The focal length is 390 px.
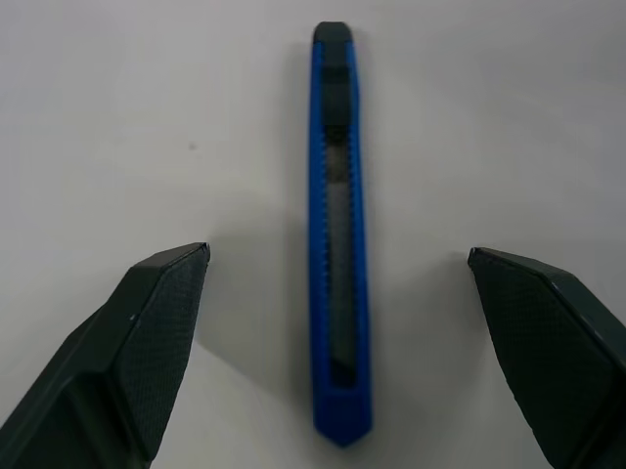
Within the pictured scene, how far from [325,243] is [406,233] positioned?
0.03 metres

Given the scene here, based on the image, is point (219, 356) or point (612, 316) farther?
point (219, 356)

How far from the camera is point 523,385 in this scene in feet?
0.25

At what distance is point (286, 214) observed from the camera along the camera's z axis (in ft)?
0.36

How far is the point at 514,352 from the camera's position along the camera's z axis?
0.08 m

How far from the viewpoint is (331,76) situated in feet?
0.35

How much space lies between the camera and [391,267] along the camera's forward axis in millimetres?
108

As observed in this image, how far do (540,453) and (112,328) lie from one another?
0.10 metres

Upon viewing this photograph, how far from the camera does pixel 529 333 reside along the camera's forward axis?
2.93 inches

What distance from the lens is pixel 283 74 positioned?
0.389ft

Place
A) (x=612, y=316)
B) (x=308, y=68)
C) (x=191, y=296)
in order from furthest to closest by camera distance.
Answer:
(x=308, y=68) → (x=191, y=296) → (x=612, y=316)

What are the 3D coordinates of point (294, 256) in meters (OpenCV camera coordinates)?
(-0.005, 0.006, 0.109)

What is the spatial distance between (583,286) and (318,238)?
0.184 ft

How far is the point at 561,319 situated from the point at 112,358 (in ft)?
0.24

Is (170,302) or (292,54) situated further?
(292,54)

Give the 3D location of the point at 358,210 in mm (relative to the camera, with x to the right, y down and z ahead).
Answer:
(12, -7, 100)

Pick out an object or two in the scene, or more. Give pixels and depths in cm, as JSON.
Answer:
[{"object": "blue cutter", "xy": [337, 235], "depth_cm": 9.8}]

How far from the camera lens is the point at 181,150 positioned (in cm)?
11.5
